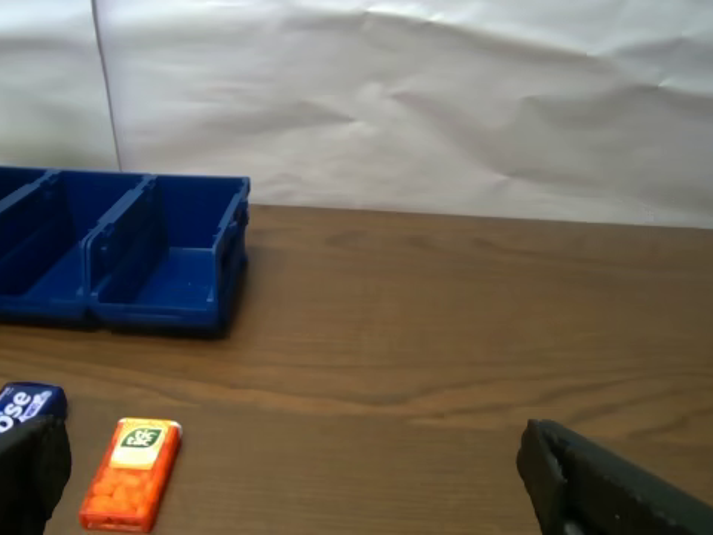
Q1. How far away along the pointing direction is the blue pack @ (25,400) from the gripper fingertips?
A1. 14.7 centimeters

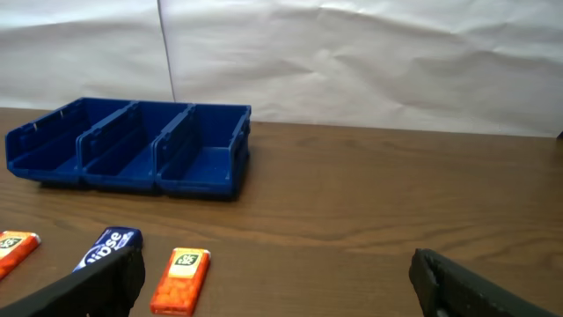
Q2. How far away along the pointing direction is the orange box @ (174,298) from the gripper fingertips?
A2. 9.0 centimeters

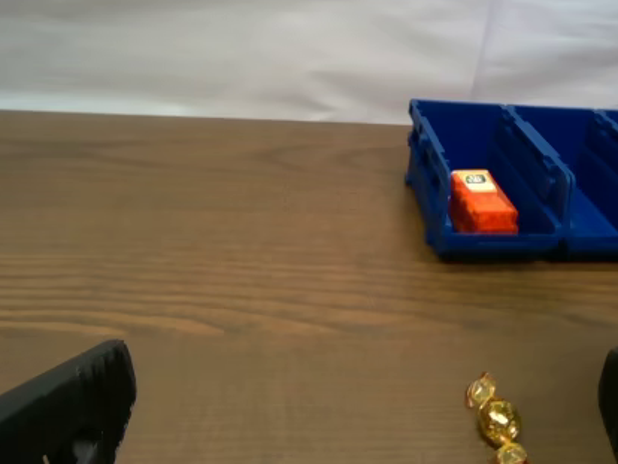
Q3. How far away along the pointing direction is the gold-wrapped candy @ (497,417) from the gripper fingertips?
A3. 11.7 centimeters

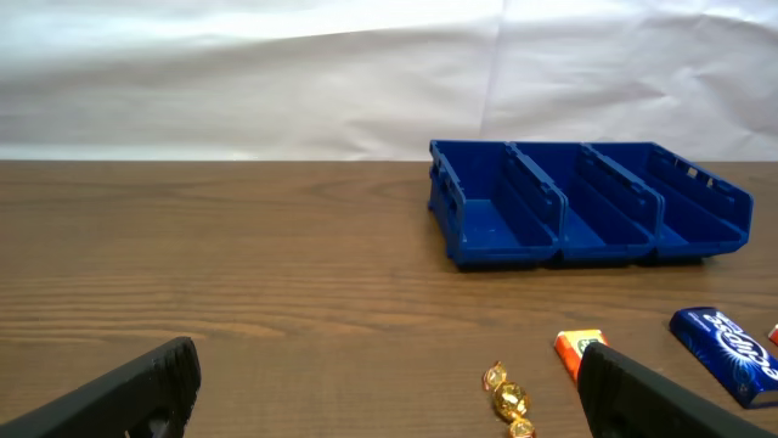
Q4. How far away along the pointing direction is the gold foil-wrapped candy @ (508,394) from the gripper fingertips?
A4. 12.1 centimeters

